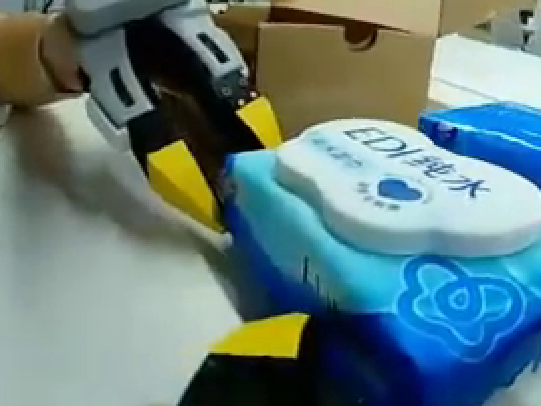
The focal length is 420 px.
Which of pixel [66, 195] and pixel [355, 383] is the camera farther from?
Pixel [66, 195]

Pick the farther one: pixel [189, 323] or pixel [119, 159].
Pixel [119, 159]

How far away does pixel [337, 197] sit from the point where this was shot?
12.1 cm

Determine the distance from pixel [337, 197] to pixel [119, 159].
20.8 cm

Which is closer to the camera if you compare pixel [540, 149] and pixel [100, 42]?
Pixel [540, 149]

Measure how far pixel [355, 383] and pixel [100, 42] are from each other.
20.2 cm

